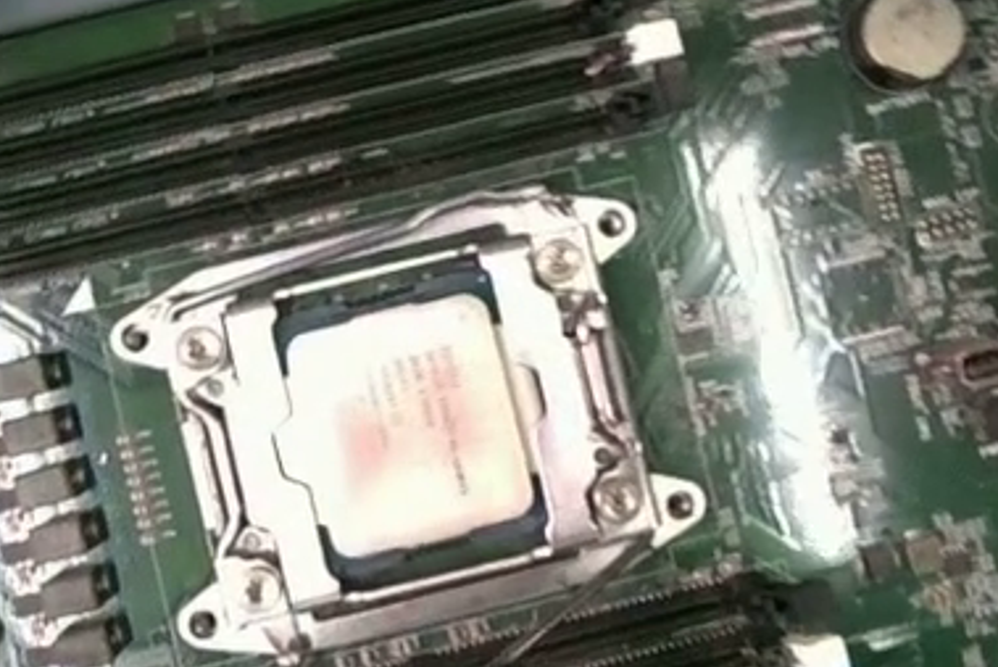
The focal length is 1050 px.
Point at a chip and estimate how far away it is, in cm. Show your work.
Position in the image: (404, 438)
Edge pixels: (283, 458), (515, 400)
Size in pixels = sqrt((515 - 283)^2 + (458 - 400)^2) = 239 px
Actual size: about 4.4 cm
Depth = focal length * actual size / size in pixels = 1050 * 4.4 / 239 = 19.3 cm
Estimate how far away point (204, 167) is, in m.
0.198
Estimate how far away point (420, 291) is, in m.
0.197
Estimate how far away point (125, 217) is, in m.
0.200
